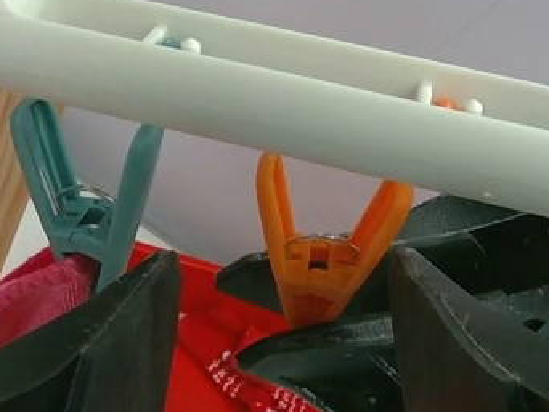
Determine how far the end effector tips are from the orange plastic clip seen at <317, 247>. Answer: The orange plastic clip seen at <317, 247> is 9mm away.
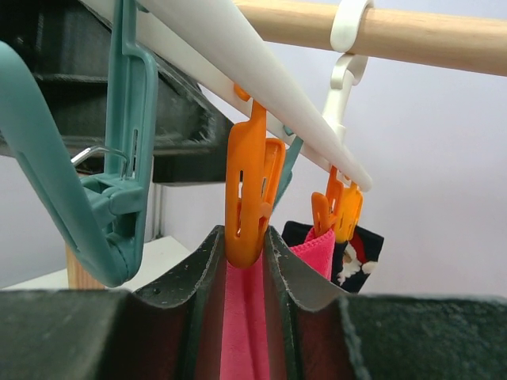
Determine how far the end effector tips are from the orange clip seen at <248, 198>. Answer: The orange clip seen at <248, 198> is 35mm away.
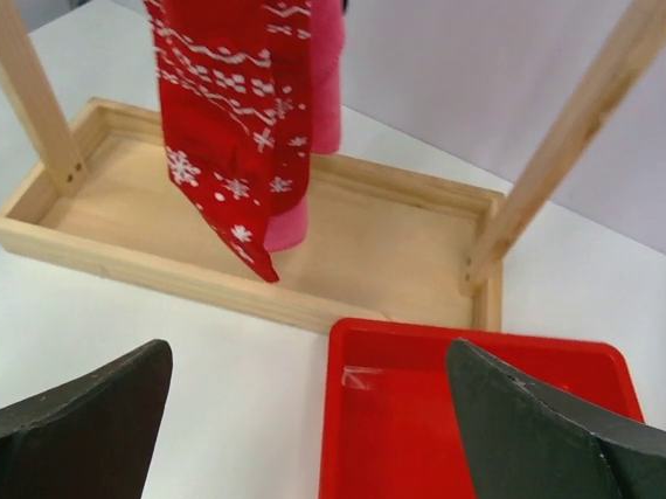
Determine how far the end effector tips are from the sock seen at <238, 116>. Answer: The sock seen at <238, 116> is 120mm away.
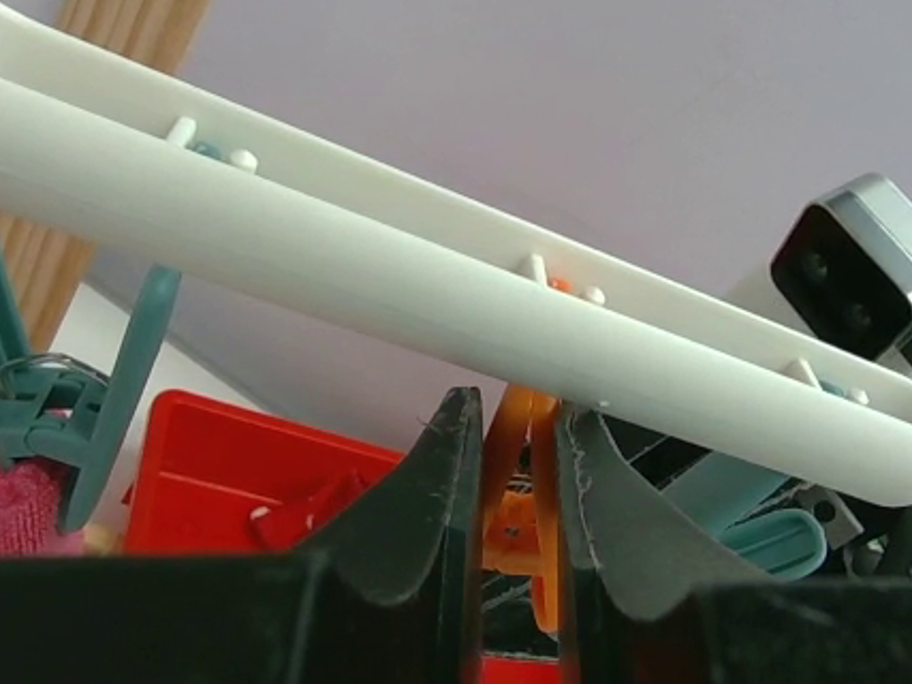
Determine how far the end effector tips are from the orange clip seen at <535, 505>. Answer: The orange clip seen at <535, 505> is 21mm away.
